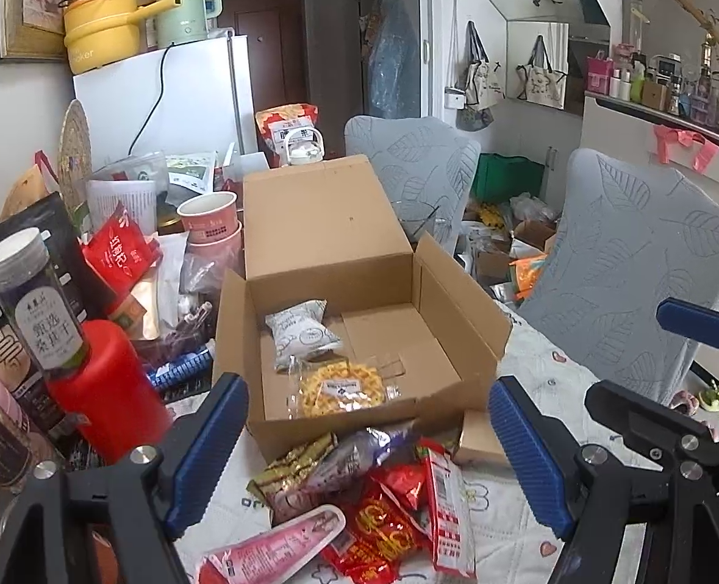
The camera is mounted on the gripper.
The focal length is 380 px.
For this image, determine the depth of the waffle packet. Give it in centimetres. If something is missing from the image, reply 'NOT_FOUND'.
roughly 38.7 cm
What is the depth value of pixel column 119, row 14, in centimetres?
roughly 59.4 cm
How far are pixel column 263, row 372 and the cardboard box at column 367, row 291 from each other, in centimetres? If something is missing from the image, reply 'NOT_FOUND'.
roughly 18.3 cm
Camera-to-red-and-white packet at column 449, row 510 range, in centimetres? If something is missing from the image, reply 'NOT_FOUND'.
roughly 26.6 cm
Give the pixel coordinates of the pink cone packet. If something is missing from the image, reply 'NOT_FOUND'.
column 269, row 553
